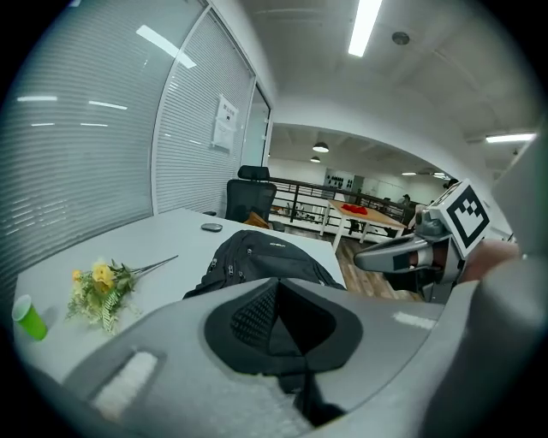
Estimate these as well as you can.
The backpack near 256,254 is at a depth of 15 inches.
The front-to-back separation from the spot at pixel 226,266 back to the spot at pixel 320,139 is 127 inches.
The spot at pixel 193,115 appears at a camera distance of 27 inches.
The range from the camera to the spot at pixel 171,137 is 24 inches.
Between the spot at pixel 224,171 and the spot at pixel 271,108, the more distant from the lens is the spot at pixel 271,108.
The actual distance between the spot at pixel 226,266 and the spot at pixel 271,108 is close to 111 inches.
The camera is separated from the spot at pixel 199,113 by 29 inches.
The backpack near 256,254 lies at a distance from the spot at pixel 193,115 of about 41 inches.
